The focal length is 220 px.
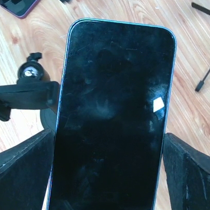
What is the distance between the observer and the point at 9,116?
235 mm

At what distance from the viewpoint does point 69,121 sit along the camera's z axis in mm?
143

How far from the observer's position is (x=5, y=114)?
228mm

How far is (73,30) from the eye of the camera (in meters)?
0.14

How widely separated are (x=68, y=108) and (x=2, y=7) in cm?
45.2

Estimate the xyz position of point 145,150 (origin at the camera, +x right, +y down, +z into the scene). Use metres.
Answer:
(0.025, 0.028, 0.138)

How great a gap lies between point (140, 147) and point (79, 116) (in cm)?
4.3

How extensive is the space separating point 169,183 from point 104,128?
0.165 ft

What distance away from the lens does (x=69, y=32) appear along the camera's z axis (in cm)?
14.4

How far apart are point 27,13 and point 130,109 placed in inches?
16.97

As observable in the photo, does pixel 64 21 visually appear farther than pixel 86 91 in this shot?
Yes

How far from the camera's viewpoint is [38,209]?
11.8cm

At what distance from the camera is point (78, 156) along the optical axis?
0.14 meters

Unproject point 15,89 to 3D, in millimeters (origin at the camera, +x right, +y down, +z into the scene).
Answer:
(-82, -14, 208)

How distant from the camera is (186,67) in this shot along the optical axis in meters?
0.43

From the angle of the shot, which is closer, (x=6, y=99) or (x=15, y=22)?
(x=6, y=99)

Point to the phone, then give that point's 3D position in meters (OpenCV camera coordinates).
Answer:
[113,105], at (0.005, 0.000, 0.140)

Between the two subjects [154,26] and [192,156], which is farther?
[154,26]
